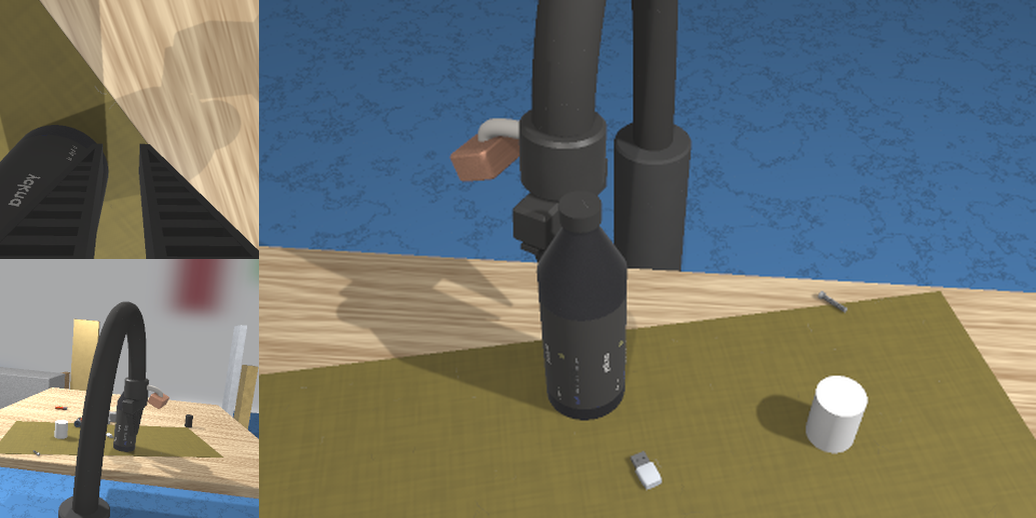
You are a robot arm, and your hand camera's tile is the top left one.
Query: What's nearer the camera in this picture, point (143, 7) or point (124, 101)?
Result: Point (143, 7).
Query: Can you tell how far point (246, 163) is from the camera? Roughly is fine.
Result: 19 centimeters.
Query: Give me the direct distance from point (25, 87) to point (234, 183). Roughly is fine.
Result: 15 centimeters.
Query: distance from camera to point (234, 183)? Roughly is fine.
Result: 19 centimeters.
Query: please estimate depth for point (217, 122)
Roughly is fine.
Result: 17 centimeters.
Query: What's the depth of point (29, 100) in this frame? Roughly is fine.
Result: 17 centimeters.
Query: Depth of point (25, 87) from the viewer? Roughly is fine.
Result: 17 centimeters.
